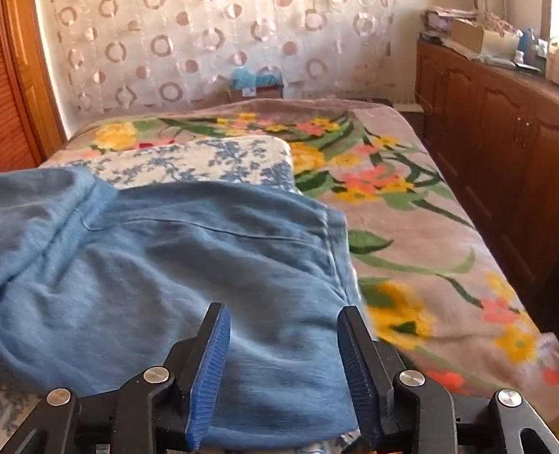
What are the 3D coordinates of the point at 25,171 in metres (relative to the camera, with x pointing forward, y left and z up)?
(0.297, 0.289, 0.062)

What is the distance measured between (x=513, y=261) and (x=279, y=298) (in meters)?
1.298

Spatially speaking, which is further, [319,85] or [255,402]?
[319,85]

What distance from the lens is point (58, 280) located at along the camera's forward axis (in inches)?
9.05

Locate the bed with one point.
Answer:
(428, 257)

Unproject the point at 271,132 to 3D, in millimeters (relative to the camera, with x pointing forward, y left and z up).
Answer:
(1164, 30, 335)

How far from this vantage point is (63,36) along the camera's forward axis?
1633 millimetres

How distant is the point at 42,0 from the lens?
1438 mm

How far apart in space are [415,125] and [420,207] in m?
1.420

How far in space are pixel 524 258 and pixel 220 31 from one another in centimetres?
196.7

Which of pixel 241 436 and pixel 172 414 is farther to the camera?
pixel 241 436

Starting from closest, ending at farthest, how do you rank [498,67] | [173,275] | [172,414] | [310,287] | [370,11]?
[172,414]
[310,287]
[173,275]
[498,67]
[370,11]

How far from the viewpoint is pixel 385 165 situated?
920 millimetres

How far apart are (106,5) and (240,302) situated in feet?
7.305

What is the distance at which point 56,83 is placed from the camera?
1831 mm

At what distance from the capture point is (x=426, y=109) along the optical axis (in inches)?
72.88

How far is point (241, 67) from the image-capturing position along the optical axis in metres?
1.896

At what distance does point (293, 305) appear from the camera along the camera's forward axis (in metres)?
0.210
